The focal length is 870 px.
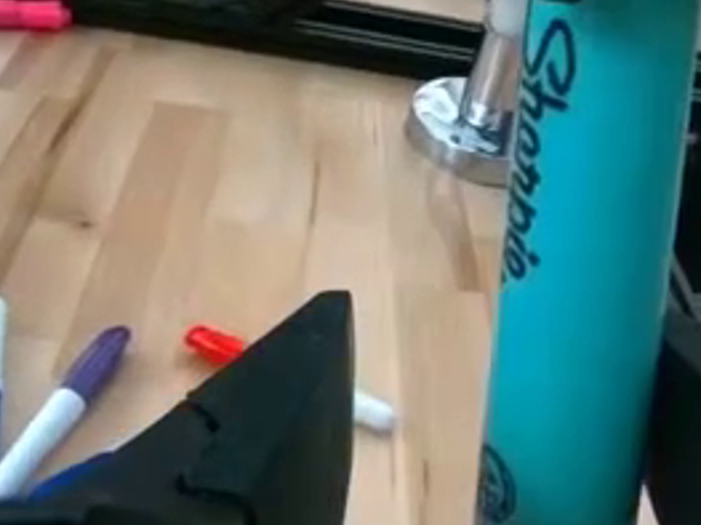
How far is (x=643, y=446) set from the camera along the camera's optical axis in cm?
9.2

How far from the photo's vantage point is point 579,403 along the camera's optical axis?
0.088 metres

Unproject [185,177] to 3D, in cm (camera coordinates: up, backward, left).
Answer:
(4.5, -44.8, 8.4)

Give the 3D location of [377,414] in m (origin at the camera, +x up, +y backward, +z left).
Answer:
(-0.057, -0.334, -0.011)

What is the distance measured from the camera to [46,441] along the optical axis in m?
0.299

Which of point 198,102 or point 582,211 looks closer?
point 582,211

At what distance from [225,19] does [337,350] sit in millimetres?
504

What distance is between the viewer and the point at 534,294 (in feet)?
0.288

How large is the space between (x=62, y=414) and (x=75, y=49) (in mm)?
298

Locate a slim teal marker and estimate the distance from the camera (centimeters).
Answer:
(585, 153), 8.2 centimeters

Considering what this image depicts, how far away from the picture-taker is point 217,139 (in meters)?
0.481

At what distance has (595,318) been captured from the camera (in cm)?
8.5

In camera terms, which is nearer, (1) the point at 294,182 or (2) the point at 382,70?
(1) the point at 294,182

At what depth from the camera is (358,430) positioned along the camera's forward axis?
13.22 inches

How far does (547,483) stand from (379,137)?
0.435 m

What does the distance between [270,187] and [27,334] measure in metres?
0.149

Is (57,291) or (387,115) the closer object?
(57,291)

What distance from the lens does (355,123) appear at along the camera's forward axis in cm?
52.0
